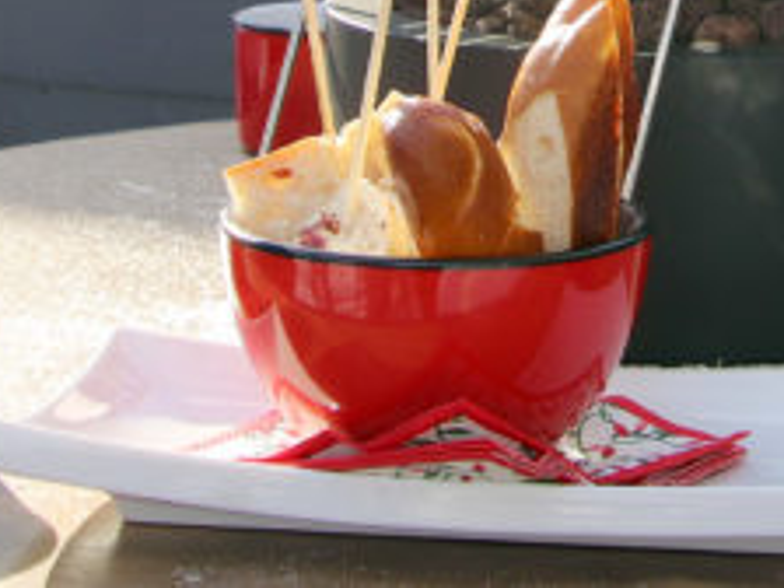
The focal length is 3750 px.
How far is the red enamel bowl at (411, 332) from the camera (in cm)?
110.5
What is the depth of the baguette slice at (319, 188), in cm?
112.5
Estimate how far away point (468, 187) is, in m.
1.088
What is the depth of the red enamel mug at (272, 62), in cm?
165.5
